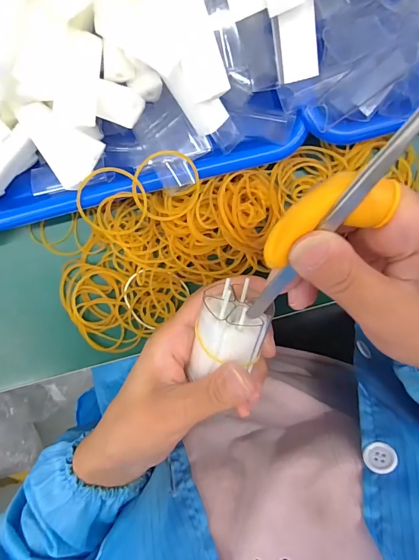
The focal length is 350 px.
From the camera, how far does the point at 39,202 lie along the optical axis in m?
0.256

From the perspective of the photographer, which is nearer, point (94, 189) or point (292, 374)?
point (94, 189)

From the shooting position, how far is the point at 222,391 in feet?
0.591

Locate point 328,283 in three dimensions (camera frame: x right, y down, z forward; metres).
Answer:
(0.049, 0.001, 0.143)

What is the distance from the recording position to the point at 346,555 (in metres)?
0.196

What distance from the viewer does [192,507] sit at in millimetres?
222

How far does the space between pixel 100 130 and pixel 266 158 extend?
110 mm

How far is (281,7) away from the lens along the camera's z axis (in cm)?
16.4

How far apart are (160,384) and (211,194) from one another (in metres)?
0.125

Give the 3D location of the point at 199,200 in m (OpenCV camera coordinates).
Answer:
(-0.007, -0.052, 0.227)

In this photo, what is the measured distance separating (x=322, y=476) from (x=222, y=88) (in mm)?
243

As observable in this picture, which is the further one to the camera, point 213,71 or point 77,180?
point 77,180

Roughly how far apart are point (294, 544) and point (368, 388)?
0.128m

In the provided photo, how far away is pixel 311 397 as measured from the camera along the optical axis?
0.329 metres

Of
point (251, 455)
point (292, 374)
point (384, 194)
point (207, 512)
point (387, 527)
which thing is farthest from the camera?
point (292, 374)

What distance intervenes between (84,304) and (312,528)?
21.2cm

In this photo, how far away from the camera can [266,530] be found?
20.9 centimetres

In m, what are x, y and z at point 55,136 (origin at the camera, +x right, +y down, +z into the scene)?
(-0.088, -0.082, 0.200)

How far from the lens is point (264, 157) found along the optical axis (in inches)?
9.10

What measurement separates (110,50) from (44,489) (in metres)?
0.277

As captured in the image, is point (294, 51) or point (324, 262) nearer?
point (324, 262)

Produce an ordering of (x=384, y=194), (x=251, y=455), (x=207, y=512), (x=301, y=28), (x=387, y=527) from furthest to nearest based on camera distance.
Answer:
(x=251, y=455) → (x=207, y=512) → (x=387, y=527) → (x=301, y=28) → (x=384, y=194)

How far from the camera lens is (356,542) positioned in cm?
19.9
